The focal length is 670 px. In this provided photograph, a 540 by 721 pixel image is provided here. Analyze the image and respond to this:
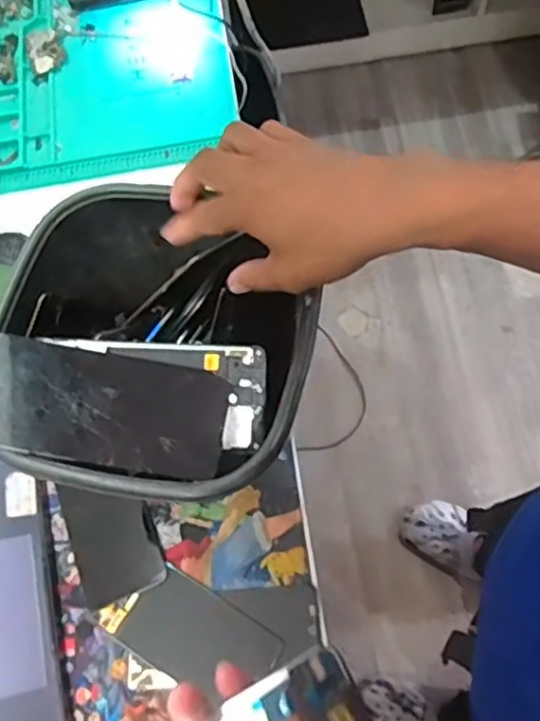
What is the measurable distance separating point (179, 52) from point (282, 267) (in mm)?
545

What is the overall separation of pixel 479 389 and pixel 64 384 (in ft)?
3.91

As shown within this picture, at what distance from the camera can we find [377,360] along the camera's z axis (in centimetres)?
153.7

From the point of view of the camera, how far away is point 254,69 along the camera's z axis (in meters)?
1.16

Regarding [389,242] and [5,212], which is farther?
[5,212]

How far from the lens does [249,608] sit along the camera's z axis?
58.7 centimetres

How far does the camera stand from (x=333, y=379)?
1.59 meters

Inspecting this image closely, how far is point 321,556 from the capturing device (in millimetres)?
1334

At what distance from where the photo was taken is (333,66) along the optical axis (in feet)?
5.80

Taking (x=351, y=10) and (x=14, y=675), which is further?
(x=351, y=10)

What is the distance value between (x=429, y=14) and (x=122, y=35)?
3.987ft

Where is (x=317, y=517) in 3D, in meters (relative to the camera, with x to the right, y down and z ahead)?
(0.095, 0.308, 1.343)

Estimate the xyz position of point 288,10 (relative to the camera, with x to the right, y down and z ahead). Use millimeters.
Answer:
(48, -915, 1700)

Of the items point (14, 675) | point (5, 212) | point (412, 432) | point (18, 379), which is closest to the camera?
point (18, 379)

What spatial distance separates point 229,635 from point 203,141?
20.49 inches

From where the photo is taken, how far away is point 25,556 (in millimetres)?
589

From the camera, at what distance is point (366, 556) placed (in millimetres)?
1335

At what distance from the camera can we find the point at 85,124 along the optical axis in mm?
788

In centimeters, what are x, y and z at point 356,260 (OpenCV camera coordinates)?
(4.9, -5.7, 37.8)

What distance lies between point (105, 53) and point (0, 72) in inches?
5.27

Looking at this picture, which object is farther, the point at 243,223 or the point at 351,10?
the point at 351,10

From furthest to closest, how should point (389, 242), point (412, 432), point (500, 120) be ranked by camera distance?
point (500, 120), point (412, 432), point (389, 242)

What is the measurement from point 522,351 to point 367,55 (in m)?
0.92
